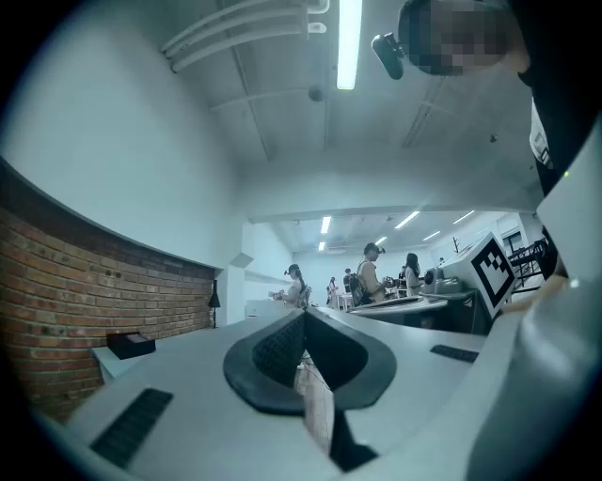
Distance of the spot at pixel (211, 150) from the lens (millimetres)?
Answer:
1346 millimetres
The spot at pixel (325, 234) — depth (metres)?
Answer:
4.932 metres
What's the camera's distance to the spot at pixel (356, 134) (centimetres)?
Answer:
202.0 centimetres
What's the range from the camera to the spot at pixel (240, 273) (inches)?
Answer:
72.9 inches
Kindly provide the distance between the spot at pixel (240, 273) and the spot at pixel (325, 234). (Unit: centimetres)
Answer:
356.5 centimetres
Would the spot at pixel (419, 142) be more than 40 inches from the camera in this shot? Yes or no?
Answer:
yes
